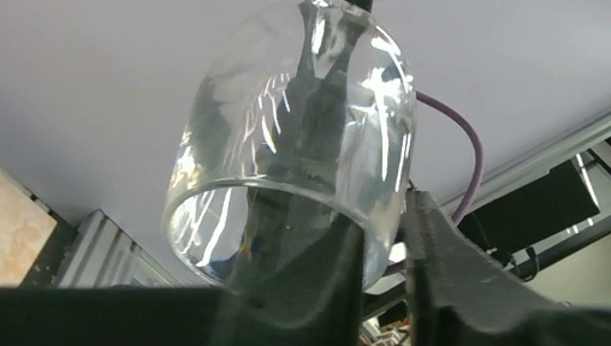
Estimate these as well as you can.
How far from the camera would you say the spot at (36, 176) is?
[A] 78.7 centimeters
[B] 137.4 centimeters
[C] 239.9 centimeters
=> A
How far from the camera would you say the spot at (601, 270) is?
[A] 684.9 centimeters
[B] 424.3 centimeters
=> B
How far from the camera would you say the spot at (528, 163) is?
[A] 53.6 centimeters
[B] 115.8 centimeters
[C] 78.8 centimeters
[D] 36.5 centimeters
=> C
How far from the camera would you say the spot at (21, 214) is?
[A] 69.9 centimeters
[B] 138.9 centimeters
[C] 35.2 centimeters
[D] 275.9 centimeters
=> A
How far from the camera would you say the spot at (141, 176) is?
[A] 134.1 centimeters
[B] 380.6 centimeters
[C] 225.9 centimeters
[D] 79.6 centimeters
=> D
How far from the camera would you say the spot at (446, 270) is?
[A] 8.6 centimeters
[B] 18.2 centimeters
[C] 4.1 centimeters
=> A
